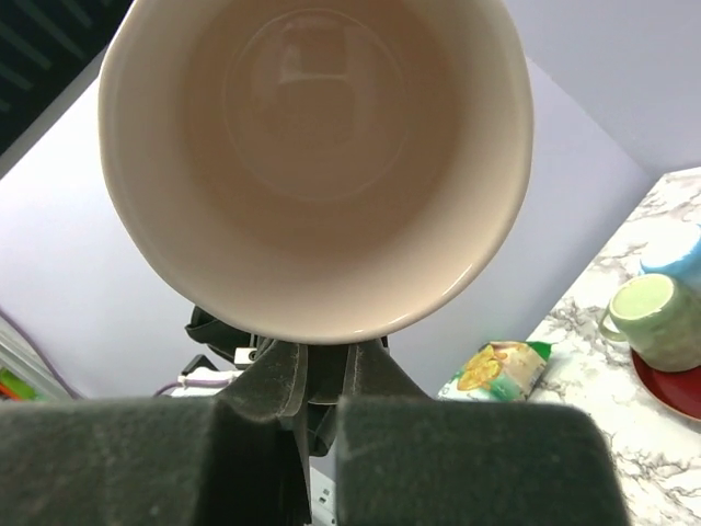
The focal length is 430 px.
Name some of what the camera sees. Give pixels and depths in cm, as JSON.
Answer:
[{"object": "green cup", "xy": [657, 318], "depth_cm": 46.9}]

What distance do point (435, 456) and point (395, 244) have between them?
0.296ft

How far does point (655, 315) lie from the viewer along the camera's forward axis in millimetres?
470

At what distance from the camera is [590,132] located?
85.5cm

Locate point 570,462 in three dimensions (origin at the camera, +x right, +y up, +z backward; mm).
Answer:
(15, -14, -30)

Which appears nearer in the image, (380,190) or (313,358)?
(313,358)

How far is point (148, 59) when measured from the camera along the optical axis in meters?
0.088

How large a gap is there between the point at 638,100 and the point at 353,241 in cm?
84.6

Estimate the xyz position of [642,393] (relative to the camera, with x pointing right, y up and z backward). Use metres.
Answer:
(0.358, -0.159, -0.526)

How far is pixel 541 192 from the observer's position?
850 millimetres

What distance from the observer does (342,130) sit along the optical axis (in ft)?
0.443

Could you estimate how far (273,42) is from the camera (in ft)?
0.399

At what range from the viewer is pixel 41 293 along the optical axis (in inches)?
29.84

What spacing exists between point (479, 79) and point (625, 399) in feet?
1.921

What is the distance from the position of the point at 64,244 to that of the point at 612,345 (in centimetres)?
91.8

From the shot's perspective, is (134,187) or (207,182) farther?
(207,182)

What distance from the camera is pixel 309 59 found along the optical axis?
12.6 centimetres

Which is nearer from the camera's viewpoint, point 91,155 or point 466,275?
point 466,275
